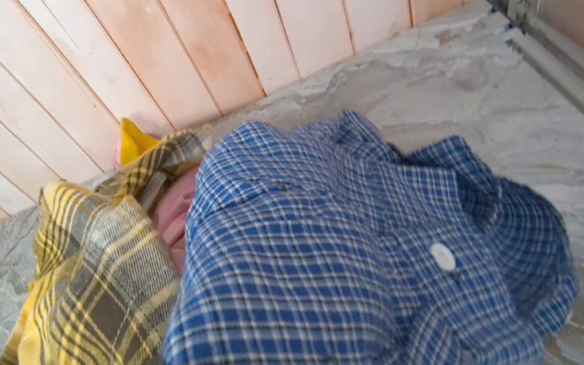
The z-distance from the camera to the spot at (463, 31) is 47.8 centimetres.
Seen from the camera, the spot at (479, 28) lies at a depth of 47.5 centimetres.
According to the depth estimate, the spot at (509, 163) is 39.4 centimetres from the camera.
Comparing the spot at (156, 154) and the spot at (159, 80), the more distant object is the spot at (159, 80).
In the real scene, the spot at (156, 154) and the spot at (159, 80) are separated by 14.0 centimetres, point to point.
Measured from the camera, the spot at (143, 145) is 45.4 centimetres away.
